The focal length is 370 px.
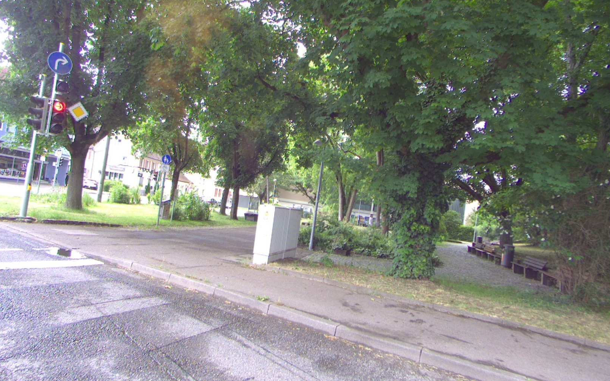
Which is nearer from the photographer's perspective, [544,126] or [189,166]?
[544,126]

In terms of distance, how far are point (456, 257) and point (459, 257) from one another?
0.18 m

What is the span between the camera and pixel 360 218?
6078 cm

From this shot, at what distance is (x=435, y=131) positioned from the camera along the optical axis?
660 centimetres

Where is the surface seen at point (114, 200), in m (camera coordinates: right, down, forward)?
(-15.00, 0.73, 28.64)

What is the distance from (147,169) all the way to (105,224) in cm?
5167

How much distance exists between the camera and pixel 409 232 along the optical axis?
28.2 feet

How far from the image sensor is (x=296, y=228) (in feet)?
33.2

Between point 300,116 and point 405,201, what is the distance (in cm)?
341

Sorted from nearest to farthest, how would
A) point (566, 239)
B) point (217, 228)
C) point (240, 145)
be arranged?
point (566, 239) < point (217, 228) < point (240, 145)

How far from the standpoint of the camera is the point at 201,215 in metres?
21.7

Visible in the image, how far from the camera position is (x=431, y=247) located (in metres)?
8.54

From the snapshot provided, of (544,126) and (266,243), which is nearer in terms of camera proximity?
(544,126)

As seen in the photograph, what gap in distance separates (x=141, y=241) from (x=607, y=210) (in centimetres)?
1083

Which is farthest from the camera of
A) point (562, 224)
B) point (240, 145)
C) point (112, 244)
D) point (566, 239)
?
point (240, 145)

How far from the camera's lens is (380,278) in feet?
27.9

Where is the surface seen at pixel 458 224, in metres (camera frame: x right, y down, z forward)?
(17.59, 3.75, 43.29)

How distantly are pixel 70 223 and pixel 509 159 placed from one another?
468 inches

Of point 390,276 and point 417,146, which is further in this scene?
point 390,276

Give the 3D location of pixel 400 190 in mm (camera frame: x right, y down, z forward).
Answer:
(1982, 7, 7831)

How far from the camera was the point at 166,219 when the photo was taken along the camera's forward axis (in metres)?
15.5

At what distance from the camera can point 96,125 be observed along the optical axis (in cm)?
1421

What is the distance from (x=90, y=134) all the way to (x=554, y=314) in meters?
17.1
